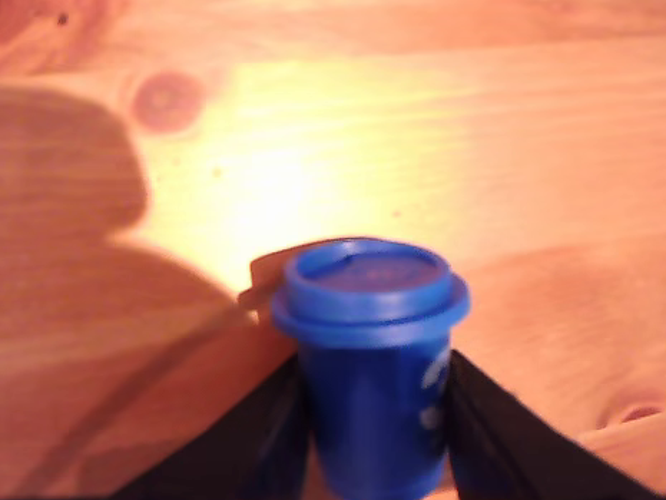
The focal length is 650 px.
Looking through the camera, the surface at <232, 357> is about 13 cm away.
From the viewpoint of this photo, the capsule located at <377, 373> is 11 cm away.
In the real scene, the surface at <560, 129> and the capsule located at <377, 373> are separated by 8 cm, point to point.
